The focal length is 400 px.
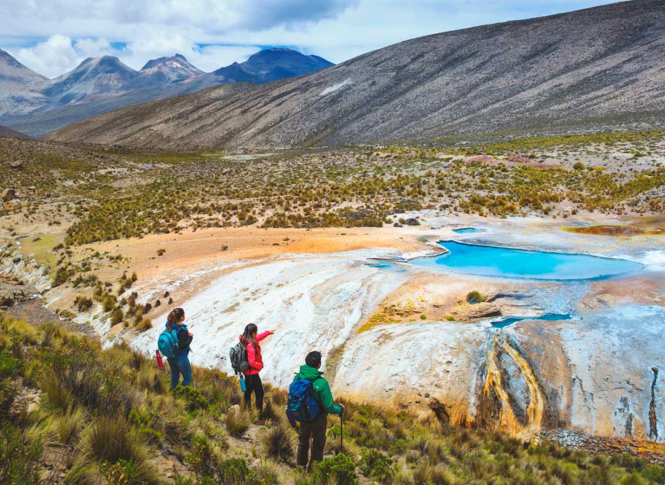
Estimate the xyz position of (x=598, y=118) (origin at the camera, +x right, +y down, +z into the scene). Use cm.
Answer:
(4422, -2073, 6812)

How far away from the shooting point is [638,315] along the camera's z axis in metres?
11.0

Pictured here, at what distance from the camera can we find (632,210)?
2604 centimetres

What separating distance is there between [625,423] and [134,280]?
1717 cm

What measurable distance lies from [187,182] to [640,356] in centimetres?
4718

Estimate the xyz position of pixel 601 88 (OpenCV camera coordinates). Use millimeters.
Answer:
(53721, -30928, 81852)

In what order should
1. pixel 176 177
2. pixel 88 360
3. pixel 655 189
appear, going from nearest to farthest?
pixel 88 360 → pixel 655 189 → pixel 176 177

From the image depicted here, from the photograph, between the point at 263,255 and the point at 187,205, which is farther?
the point at 187,205

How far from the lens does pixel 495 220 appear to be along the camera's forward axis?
2519 centimetres

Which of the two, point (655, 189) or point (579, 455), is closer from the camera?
point (579, 455)

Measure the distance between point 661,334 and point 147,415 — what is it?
11.6 m

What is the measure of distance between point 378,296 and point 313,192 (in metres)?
22.3

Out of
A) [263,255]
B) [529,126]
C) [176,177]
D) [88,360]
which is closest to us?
[88,360]

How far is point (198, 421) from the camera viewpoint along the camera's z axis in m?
6.07

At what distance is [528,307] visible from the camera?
39.5 ft

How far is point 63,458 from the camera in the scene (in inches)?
158

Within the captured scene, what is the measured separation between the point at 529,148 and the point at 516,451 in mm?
46751

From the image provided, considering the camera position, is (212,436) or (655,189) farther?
(655,189)

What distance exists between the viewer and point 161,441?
513cm

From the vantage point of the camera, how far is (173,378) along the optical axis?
23.6 ft

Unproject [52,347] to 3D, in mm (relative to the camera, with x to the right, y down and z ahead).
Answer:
(-5182, 1939, 7218)

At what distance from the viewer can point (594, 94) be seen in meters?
79.6

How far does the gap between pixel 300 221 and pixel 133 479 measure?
74.3 ft
